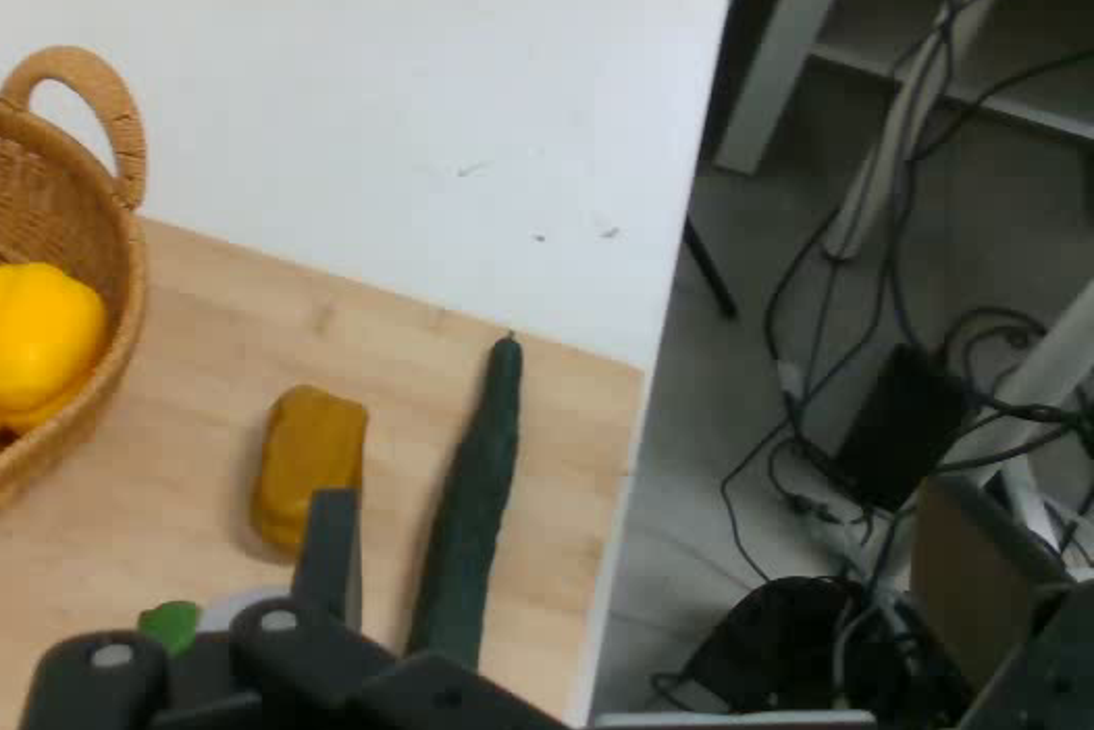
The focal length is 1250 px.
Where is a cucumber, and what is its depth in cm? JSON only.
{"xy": [458, 562], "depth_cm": 60.8}
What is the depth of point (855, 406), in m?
1.555
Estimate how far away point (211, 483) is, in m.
0.645
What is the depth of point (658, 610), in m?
1.360
